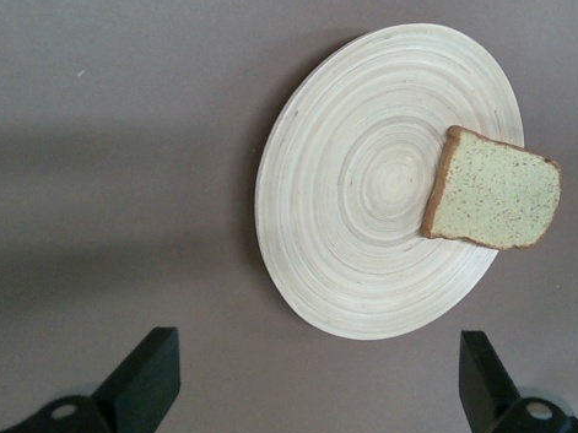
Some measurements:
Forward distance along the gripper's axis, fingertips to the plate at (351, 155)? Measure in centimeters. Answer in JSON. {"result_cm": 26.4}
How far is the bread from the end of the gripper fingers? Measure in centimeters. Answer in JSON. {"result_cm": 36.2}
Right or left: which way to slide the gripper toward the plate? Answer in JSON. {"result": "right"}
